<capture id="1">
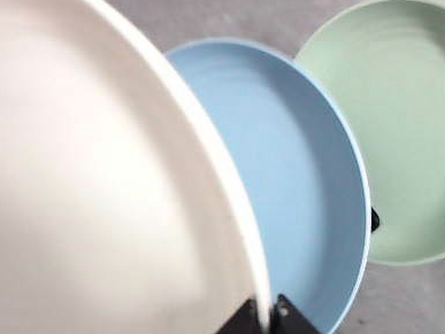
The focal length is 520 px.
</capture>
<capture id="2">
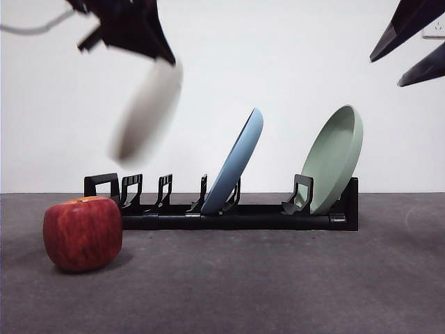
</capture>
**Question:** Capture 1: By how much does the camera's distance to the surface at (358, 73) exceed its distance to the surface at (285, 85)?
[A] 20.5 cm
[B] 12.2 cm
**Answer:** [B] 12.2 cm

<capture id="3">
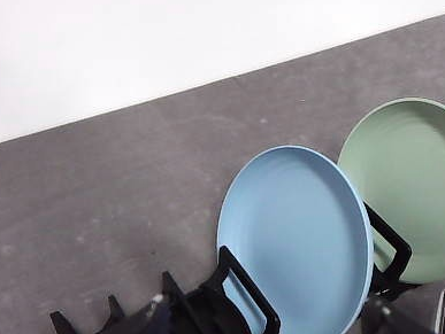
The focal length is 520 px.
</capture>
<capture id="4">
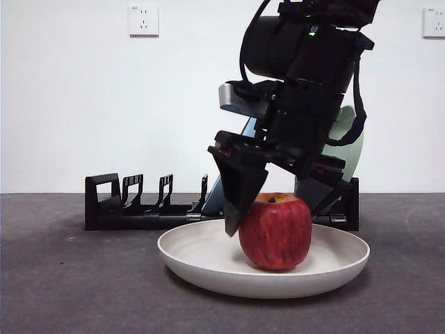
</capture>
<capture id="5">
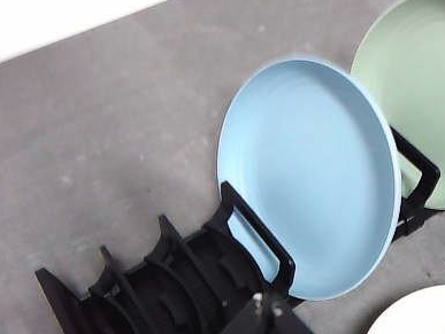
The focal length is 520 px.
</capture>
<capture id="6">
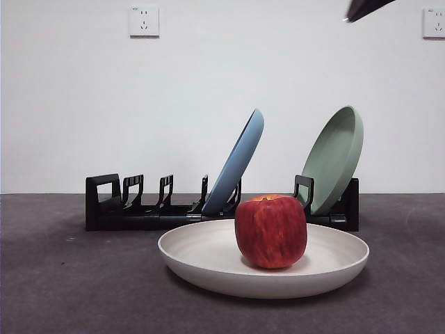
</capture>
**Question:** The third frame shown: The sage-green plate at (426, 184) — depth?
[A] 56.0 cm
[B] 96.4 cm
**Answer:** [A] 56.0 cm

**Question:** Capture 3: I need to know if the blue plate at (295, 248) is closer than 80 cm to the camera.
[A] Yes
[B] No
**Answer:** [A] Yes

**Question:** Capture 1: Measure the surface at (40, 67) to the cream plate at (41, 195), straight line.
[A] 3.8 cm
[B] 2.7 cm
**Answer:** [A] 3.8 cm

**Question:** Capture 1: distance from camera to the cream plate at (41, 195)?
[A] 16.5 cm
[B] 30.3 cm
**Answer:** [A] 16.5 cm

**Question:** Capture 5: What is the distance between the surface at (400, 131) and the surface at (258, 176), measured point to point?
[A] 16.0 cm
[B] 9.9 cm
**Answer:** [A] 16.0 cm

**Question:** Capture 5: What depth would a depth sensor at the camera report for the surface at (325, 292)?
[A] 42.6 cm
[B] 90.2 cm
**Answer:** [A] 42.6 cm

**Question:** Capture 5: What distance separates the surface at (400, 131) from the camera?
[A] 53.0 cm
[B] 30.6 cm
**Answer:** [A] 53.0 cm

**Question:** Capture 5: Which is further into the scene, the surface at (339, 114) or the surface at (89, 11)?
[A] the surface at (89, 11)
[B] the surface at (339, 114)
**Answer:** [A] the surface at (89, 11)

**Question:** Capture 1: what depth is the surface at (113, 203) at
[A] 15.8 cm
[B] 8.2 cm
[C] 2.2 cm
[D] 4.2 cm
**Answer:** [A] 15.8 cm

